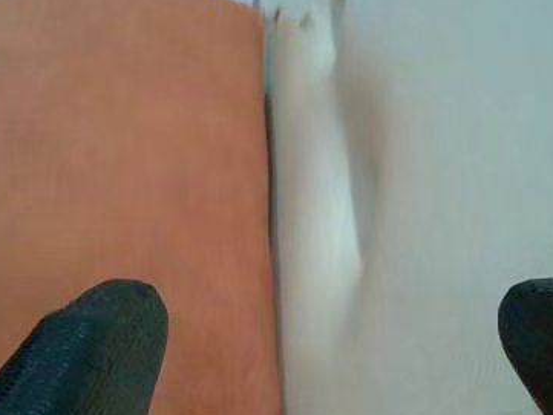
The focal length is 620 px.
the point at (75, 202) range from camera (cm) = 30.3
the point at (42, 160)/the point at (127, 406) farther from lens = point at (42, 160)
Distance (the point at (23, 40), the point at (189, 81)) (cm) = 10.4
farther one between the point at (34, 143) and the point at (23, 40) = point at (23, 40)
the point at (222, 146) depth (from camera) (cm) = 36.5
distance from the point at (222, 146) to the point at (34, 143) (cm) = 10.0
